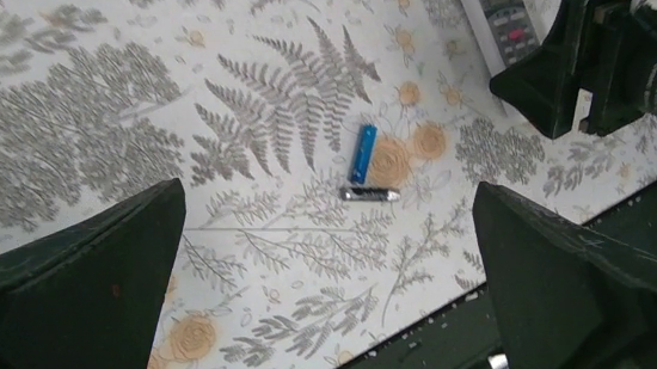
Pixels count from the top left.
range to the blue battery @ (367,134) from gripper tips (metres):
0.22
